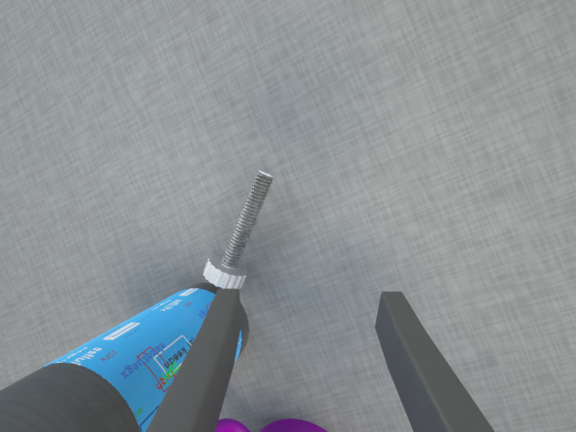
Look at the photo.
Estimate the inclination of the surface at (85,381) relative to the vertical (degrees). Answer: 0
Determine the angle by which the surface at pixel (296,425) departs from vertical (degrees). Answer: 5
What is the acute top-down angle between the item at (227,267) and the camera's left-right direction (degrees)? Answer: 66
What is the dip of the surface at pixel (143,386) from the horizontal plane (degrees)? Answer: 90
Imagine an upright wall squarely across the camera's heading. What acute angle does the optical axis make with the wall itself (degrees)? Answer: 15
